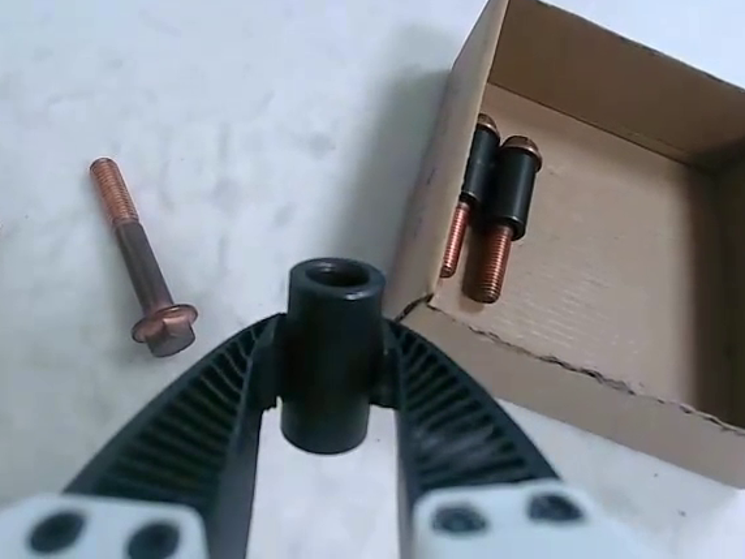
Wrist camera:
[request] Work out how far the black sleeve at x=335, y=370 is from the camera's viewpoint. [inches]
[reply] 4.6 inches
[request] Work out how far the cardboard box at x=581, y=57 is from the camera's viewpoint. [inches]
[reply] 10.2 inches
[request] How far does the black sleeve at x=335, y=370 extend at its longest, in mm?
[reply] 41 millimeters
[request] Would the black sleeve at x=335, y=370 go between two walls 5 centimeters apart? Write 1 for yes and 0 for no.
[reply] 1
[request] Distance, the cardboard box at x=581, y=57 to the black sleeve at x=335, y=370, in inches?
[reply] 8.1 inches
